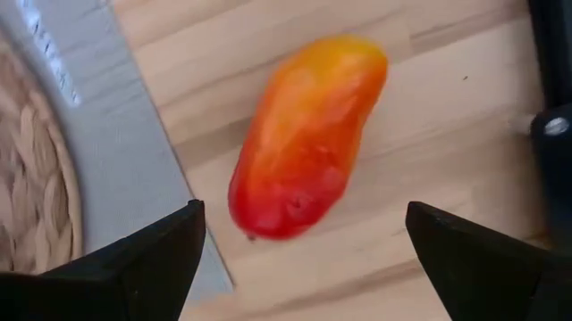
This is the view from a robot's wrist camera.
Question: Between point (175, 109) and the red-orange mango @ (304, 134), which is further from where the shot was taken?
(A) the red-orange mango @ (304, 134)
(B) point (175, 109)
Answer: B

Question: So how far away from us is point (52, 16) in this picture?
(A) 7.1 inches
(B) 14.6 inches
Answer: A

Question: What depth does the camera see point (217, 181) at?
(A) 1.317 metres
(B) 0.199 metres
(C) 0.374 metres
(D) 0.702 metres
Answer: B

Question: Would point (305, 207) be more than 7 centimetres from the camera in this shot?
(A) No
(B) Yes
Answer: B

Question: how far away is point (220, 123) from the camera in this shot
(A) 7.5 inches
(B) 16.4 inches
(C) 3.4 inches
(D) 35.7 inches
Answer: A

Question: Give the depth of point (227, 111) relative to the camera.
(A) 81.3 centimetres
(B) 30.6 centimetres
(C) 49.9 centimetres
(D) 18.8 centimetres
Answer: D

